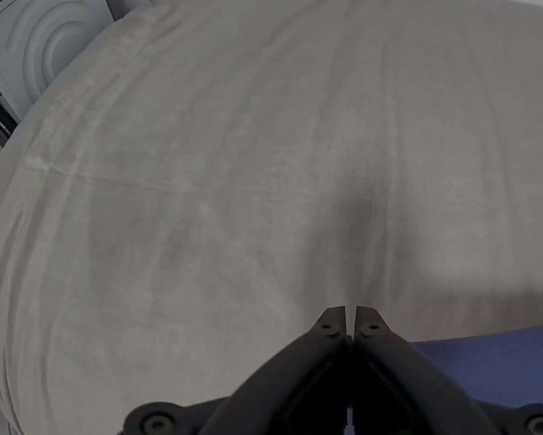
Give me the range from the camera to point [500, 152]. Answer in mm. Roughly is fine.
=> 218
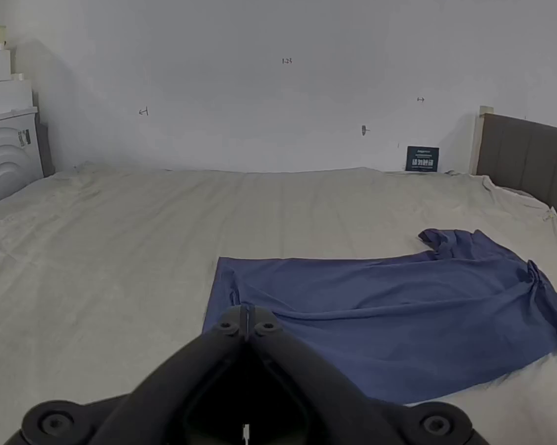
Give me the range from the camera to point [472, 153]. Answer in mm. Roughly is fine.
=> 1155
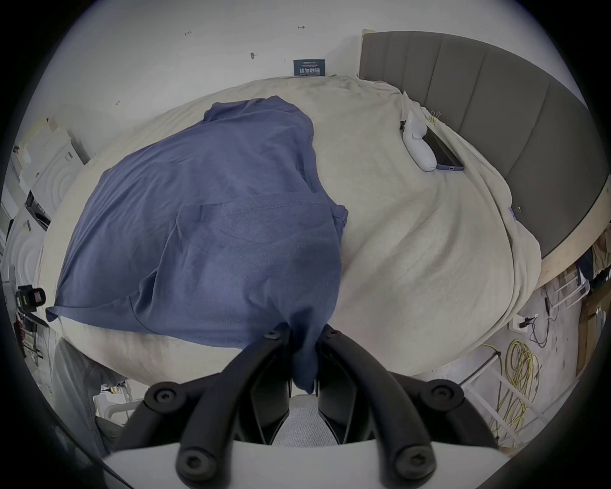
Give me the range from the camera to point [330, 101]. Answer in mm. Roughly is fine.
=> 374
